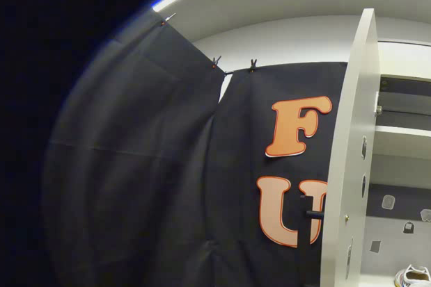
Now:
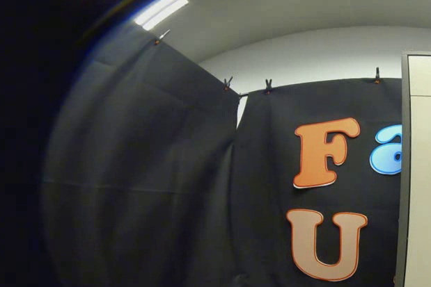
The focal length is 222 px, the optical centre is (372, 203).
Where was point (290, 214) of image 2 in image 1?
[260, 181]
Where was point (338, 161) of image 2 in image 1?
[308, 134]
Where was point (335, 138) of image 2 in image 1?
[308, 113]
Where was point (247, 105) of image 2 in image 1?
[231, 81]
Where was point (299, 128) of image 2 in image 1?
[276, 103]
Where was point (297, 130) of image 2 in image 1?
[274, 105]
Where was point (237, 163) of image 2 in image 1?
[216, 134]
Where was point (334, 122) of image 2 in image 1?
[309, 99]
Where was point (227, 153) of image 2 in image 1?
[207, 123]
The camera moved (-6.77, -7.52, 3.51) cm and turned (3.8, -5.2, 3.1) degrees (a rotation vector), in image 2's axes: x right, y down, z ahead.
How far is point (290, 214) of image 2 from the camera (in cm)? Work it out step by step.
Same point in image 1: (260, 181)
Lens distortion: too large to triangulate
Depth by eye ≈ 93.2 cm
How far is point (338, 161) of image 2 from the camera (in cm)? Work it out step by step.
Same point in image 1: (308, 134)
Lens distortion: too large to triangulate
Depth by eye ≈ 95.4 cm
